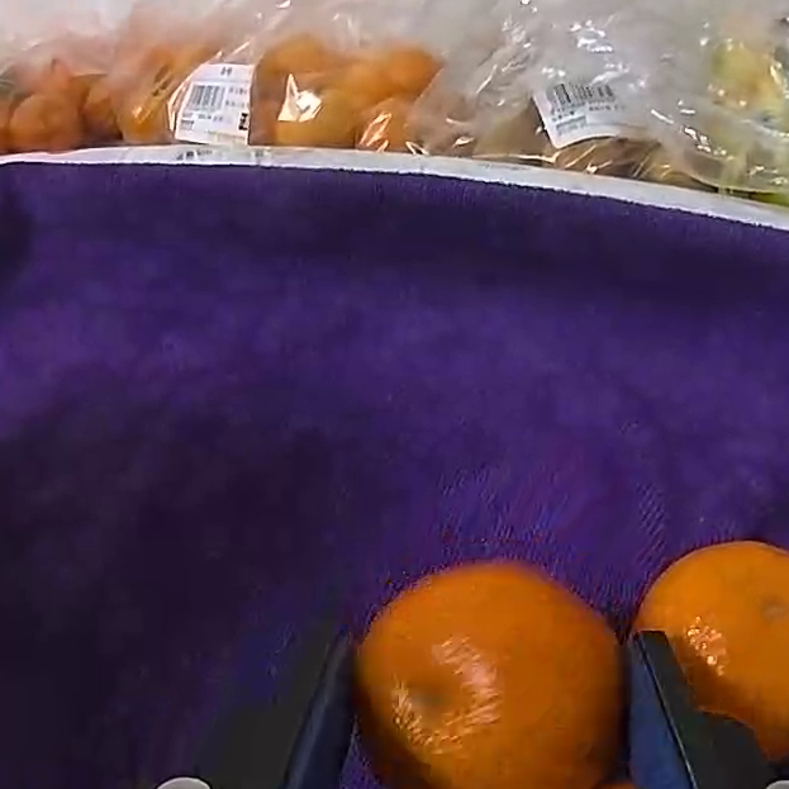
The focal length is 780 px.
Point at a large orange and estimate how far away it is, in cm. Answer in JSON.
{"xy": [483, 679], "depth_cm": 10.1}
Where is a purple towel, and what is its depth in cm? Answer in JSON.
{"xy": [188, 417], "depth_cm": 20.3}
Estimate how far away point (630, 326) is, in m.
0.21
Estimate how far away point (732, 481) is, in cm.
17.6
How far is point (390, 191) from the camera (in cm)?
22.4
